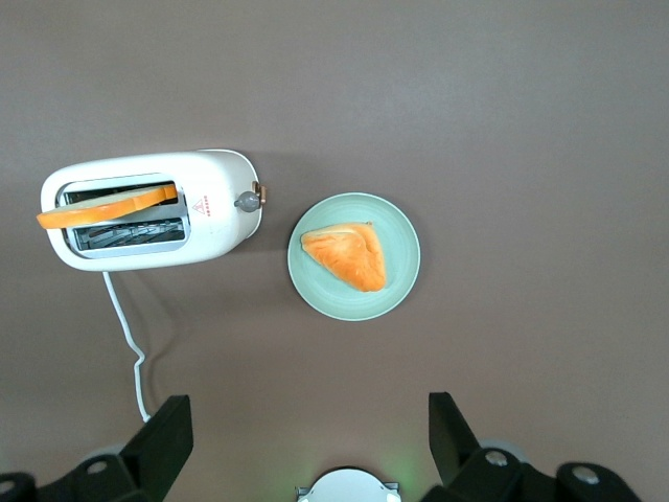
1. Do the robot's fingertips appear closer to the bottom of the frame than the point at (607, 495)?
No
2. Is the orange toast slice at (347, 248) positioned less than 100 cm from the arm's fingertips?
Yes
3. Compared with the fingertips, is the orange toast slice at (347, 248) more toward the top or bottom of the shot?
Top
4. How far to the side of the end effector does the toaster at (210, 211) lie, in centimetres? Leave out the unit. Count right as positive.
-13.6
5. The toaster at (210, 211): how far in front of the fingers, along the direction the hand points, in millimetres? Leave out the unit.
307
